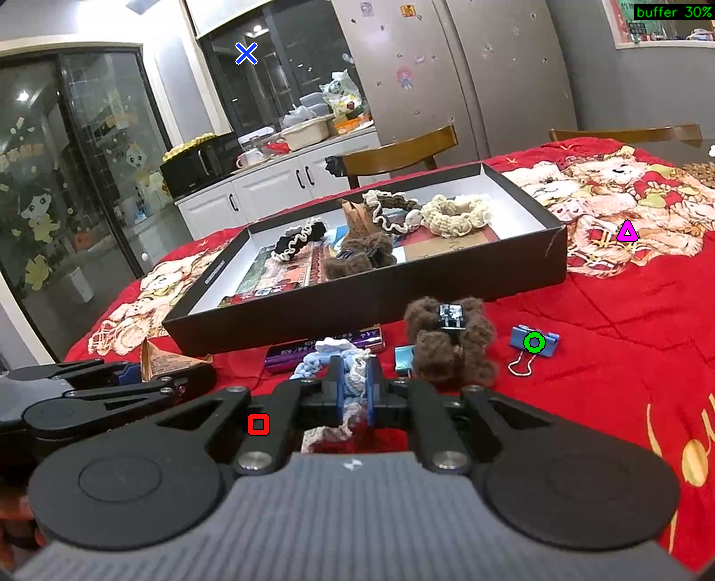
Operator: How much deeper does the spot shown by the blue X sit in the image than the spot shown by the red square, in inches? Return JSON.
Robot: {"result_in": 69.5}
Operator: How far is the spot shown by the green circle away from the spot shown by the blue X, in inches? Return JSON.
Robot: {"result_in": 98.3}
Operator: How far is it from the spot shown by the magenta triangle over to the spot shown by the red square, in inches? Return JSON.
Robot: {"result_in": 12.0}
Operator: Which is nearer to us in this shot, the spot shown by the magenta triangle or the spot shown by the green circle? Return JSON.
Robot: {"result": "spot shown by the green circle"}
